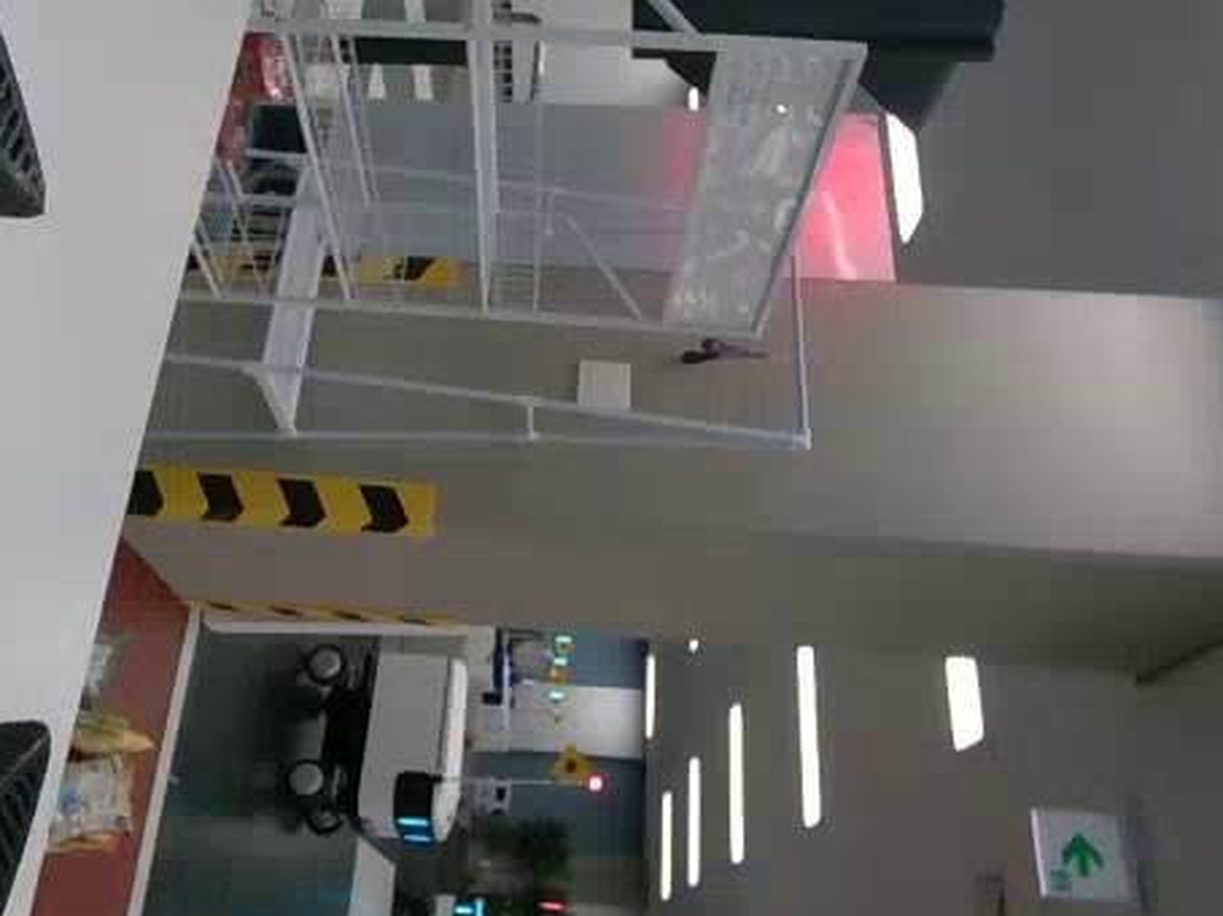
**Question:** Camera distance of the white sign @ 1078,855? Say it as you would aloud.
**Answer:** Nine feet

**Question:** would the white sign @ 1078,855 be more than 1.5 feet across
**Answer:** No

